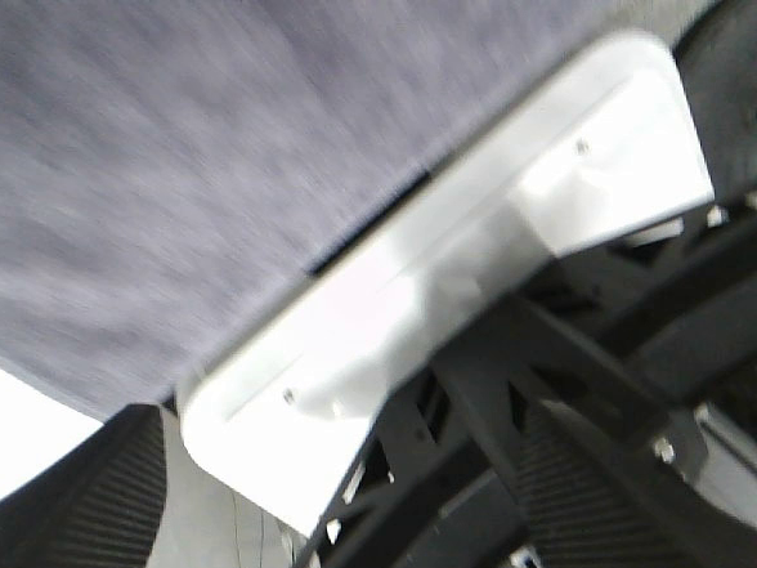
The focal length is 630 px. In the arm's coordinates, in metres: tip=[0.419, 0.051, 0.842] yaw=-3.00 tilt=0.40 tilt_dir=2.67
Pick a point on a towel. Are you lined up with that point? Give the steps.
Towel: pixel (192, 155)
Going straight down, the gripper lands at: (232, 206)
Gap right in the picture ≈ -0.011 m
Gap up in the picture ≈ 0.018 m
Picture right, in the arm's axes = (cos(yaw), sin(yaw)) = (cos(-3.00), sin(-3.00)) = (-0.990, -0.141)
Picture up, in the arm's axes = (-sin(yaw), cos(yaw)) = (0.141, -0.990)
Move = gap right · picture right + gap up · picture up = -0.011 · (-0.990, -0.141) + 0.018 · (0.141, -0.990) = (0.013, -0.016) m
New position = tip + move = (0.419, 0.051) + (0.013, -0.016) = (0.432, 0.035) m
Distance to move = √(0.013² + (-0.016)²) = 0.021 m
Lined up (within 0.02 m)? 0.021 ≥ 0.02, so no
